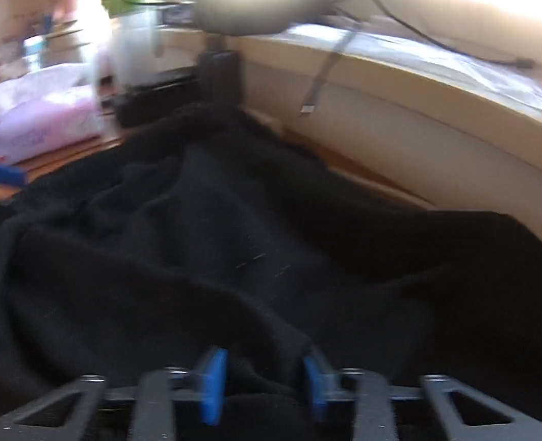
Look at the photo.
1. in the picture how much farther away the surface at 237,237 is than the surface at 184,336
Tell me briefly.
Close to 77 millimeters.
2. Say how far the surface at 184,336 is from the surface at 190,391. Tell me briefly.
~65 millimeters
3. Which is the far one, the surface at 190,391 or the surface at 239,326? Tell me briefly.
Farther: the surface at 239,326
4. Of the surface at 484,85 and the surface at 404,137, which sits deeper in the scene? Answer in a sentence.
I think the surface at 404,137.
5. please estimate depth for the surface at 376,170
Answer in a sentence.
It's about 324 millimeters away.
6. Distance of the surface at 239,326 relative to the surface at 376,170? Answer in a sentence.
The distance is about 226 millimeters.
